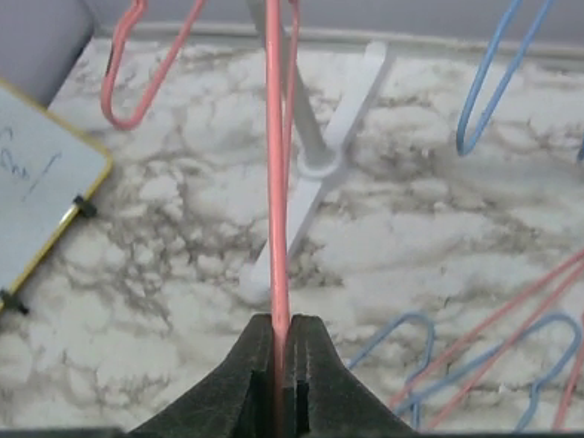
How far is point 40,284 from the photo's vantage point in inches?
29.39

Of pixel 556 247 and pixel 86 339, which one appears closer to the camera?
pixel 556 247

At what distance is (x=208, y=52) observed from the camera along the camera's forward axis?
2.873ft

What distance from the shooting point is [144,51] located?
3.022 ft

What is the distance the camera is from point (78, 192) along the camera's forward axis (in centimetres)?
76.3

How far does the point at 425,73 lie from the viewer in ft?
2.422

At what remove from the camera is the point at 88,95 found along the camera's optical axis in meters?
0.907

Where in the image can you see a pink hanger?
[275,116]

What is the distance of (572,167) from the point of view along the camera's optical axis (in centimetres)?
61.6

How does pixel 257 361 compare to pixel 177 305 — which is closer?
pixel 257 361

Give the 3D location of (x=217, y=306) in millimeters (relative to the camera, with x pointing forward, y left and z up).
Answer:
(655, 83, -99)

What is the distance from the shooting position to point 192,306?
2.182ft

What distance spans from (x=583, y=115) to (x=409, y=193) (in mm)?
211

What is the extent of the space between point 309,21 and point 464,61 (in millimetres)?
231

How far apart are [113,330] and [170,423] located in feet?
2.089

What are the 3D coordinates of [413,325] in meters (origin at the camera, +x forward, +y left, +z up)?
(0.579, -0.122, -0.107)

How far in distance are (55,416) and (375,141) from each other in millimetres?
483

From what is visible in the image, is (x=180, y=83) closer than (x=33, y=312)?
No
